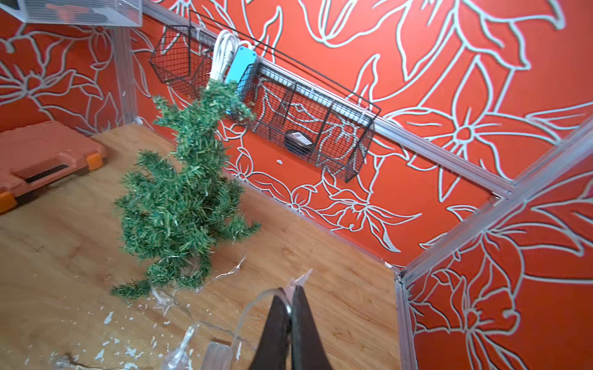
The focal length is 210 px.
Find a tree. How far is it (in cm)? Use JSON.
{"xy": [178, 206], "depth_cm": 28.9}
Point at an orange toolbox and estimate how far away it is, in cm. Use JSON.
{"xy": [44, 150], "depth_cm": 52.3}
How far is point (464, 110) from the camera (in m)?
0.513
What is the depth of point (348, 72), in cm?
55.6
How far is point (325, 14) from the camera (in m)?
0.512
